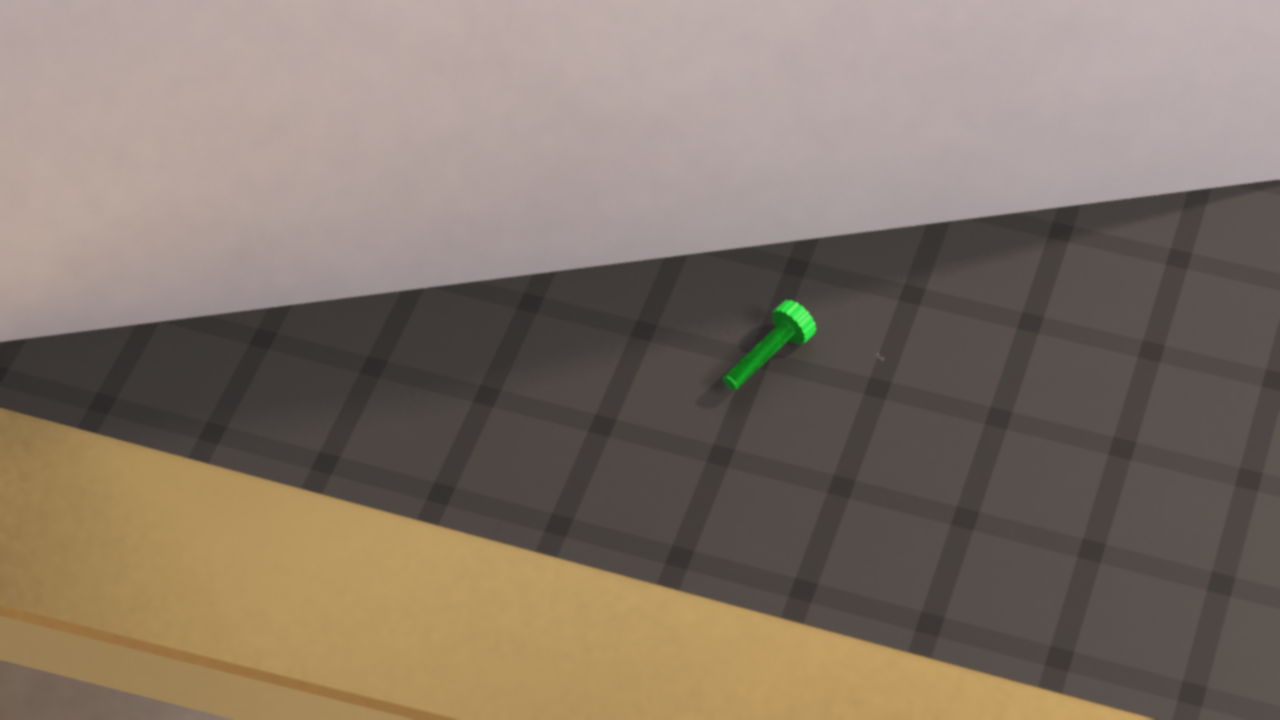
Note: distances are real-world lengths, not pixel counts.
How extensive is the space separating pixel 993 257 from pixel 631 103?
117 mm

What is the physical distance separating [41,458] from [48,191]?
0.244 feet

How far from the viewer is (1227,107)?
2.419 ft

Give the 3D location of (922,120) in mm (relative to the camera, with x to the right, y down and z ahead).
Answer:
(76, -64, 727)

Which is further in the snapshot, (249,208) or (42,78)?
(249,208)

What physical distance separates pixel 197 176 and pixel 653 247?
0.424ft

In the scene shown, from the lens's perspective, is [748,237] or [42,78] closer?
[42,78]

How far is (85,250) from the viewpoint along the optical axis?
73.0 cm

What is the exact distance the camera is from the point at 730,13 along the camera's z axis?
0.686 m

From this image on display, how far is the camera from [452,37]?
68.1 cm

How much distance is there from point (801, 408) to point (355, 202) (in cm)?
13.2

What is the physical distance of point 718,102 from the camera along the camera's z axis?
712mm

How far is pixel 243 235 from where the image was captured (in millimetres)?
732

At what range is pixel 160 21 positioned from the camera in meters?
0.665

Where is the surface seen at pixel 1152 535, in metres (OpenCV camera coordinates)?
(0.132, 0.045, 0.696)

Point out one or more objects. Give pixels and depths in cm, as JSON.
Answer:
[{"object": "bolt", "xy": [785, 330], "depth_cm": 73.3}]

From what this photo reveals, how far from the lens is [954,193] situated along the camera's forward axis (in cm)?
75.3

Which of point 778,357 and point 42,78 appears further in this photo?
point 778,357
